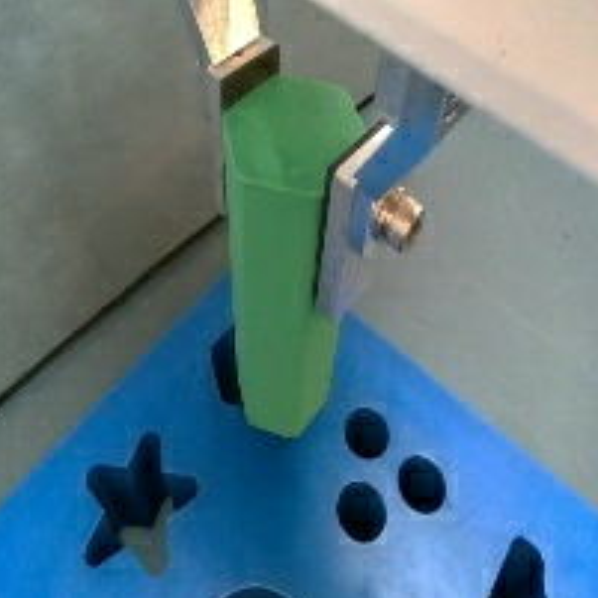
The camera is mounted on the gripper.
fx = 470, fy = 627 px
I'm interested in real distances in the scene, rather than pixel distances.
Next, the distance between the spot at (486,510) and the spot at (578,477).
Roughly 9.7 centimeters.
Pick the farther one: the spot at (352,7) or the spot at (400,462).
The spot at (400,462).
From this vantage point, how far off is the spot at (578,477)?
Roughly 24.8 centimeters.
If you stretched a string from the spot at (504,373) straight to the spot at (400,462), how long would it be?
Roughly 11.9 centimeters.
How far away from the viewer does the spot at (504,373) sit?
Roughly 28.0 centimeters.
